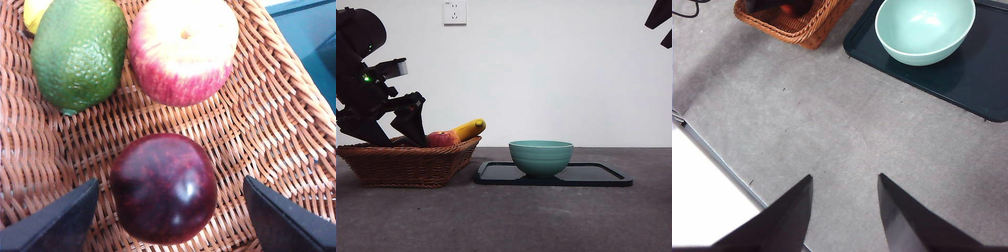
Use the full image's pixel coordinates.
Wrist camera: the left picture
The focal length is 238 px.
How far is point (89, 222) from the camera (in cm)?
11.1
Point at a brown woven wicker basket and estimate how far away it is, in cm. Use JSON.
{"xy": [273, 131], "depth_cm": 16.7}
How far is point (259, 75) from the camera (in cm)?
17.0
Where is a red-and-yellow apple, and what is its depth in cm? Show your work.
Pixel: (183, 49)
Opposite edges: (129, 53), (234, 53)
Size in the image = 234 - 129 = 105 px
True size: about 6.3 cm
Depth = focal length * true size / size in the image = 238 * 6.3 / 105 = 14.3 cm
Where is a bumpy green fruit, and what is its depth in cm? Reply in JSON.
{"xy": [79, 52], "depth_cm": 14.0}
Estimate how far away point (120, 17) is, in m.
0.160
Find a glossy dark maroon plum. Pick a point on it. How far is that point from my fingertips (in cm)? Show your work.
Where the fingertips would meet: at (173, 183), depth: about 12.3 cm
Glossy dark maroon plum: at (164, 188), depth: about 11.0 cm
Ahead = object depth - fingertip depth = 11.0 - 12.3 = -1.3 cm
Right of the fingertips: about -0.5 cm
Down from the fingertips: about -0.1 cm
Total distance = sqrt(ahead^2 + right^2 + down^2) = sqrt((-1.3)^2 + (-0.5)^2 + (-0.1)^2) = 1.4 cm
